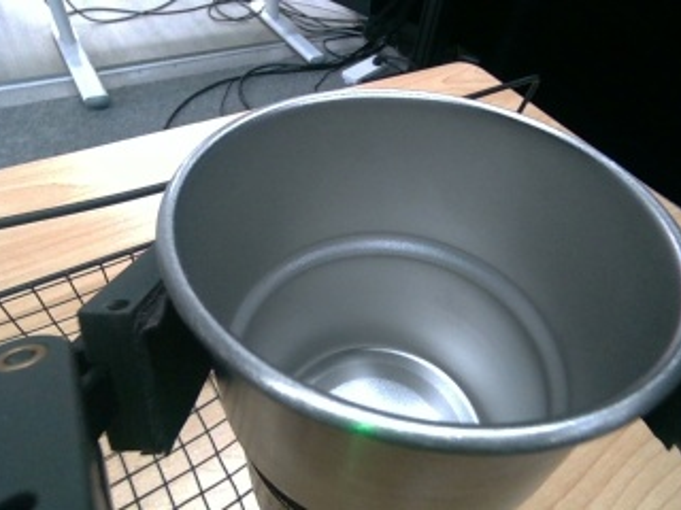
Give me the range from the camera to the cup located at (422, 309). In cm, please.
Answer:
12 cm.
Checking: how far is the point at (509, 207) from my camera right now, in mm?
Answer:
107 mm.
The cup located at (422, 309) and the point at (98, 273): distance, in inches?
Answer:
10 in.
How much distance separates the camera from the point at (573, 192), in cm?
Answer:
10 cm.
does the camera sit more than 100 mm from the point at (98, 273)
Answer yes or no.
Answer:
Yes.
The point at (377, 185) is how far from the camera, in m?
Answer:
0.12 m.
